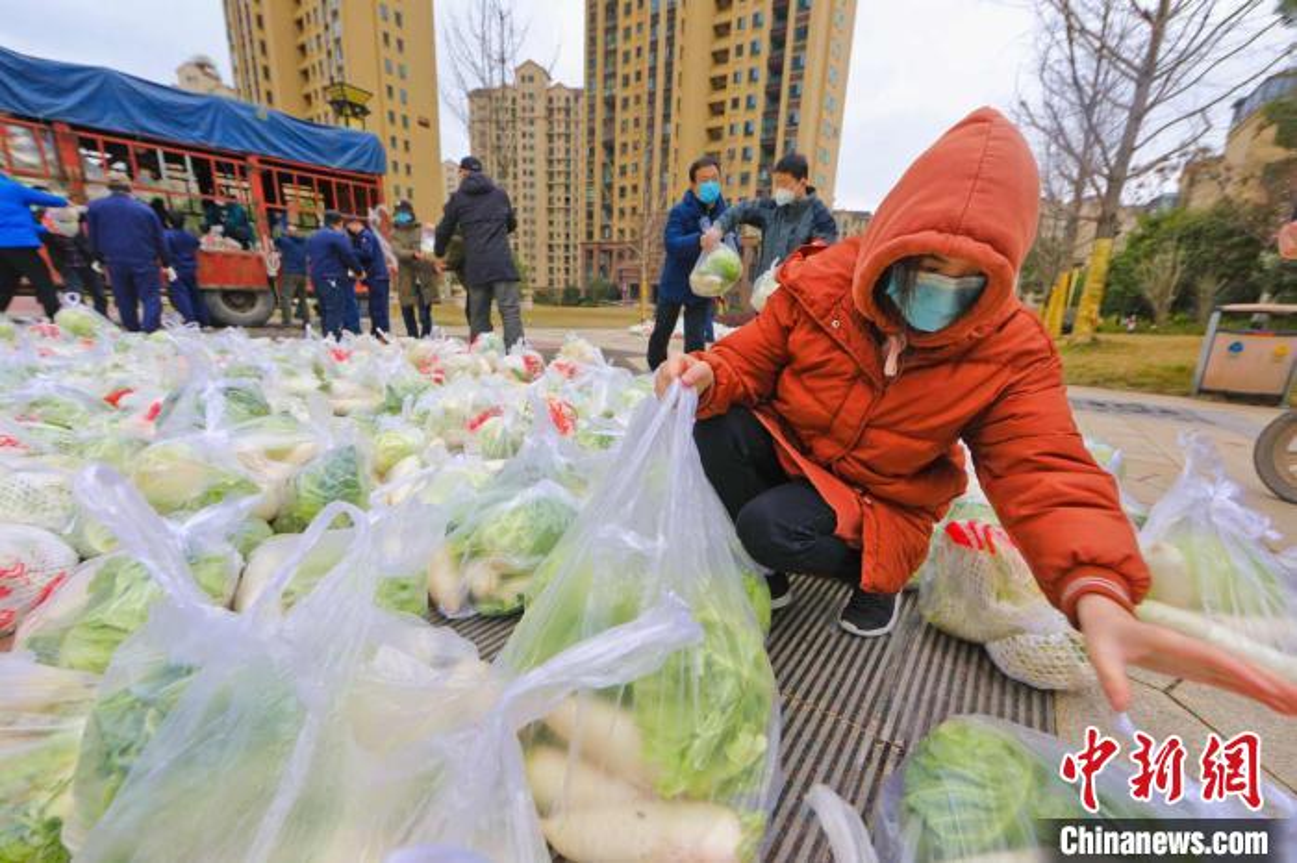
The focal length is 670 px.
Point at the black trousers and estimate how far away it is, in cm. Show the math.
Location: (771, 500)
Opposite edges: (705, 421), (853, 584)
Span in the image = √((853 − 705)² + (584 − 421)²) = 220 px
True span ≈ 47.3 cm
Distance = focal length × true span / span in the image = 670 × 47.3 / 220 = 144.0 cm
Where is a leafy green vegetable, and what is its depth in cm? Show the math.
Location: (121, 737)
Opposite edges: (75, 812), (169, 665)
Span in the image = √((169 − 75)² + (812 − 665)²) = 174 px
True span ≈ 23.1 cm
Distance = focal length × true span / span in the image = 670 × 23.1 / 174 = 88.9 cm
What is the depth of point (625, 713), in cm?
95.1
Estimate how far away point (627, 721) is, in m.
0.947
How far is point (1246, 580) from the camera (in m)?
1.307
